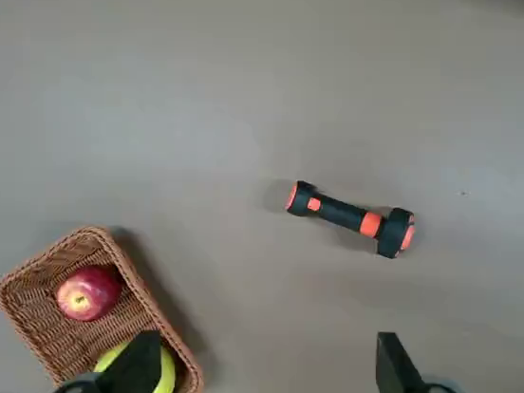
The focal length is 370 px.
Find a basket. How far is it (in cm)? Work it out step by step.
Position in the image: (67, 346)
Edges: (47, 371), (153, 300)
Apparent size = sqrt((153 - 47)^2 + (371 - 300)^2) = 128 px
True size: about 19.0 cm
Distance from the camera = focal length * true size / apparent size = 370 * 19.0 / 128 = 54.9 cm
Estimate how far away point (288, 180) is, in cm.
55.6
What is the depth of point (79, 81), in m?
0.548
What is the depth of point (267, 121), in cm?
54.9
